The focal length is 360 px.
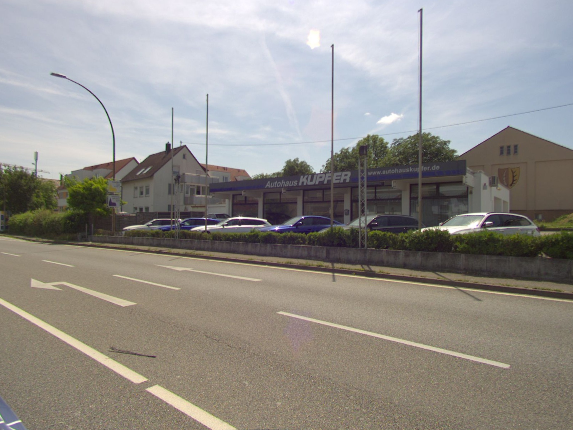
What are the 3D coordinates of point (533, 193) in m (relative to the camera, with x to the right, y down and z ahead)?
(30.85, -2.63, 46.39)

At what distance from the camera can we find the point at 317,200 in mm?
30158

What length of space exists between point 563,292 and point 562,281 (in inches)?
54.9

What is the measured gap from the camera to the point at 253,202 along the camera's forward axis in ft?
110

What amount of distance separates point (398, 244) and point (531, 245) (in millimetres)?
3109

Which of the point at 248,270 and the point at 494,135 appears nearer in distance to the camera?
the point at 248,270

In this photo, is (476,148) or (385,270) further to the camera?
(476,148)

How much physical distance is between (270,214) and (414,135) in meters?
21.5

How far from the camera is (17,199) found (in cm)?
4930

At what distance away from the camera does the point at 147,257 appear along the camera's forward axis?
14585 millimetres

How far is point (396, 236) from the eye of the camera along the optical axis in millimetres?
10357

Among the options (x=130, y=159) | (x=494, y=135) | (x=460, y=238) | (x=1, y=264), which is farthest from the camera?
(x=130, y=159)

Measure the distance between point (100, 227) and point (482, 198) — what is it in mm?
25359

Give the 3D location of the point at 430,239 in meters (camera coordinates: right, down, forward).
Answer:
(3.79, 0.62, 9.66)

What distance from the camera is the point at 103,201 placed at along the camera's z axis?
2484 cm

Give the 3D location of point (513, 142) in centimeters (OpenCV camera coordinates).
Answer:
(2917, -913, 4769)

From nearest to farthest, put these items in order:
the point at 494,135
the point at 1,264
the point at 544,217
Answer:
the point at 1,264 → the point at 544,217 → the point at 494,135

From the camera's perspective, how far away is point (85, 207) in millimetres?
24143

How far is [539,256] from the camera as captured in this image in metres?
8.26

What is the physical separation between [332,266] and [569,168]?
47.8 m

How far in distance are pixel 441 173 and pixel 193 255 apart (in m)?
13.3

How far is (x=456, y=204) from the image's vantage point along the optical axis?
2447cm

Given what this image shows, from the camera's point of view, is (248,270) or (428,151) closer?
(248,270)
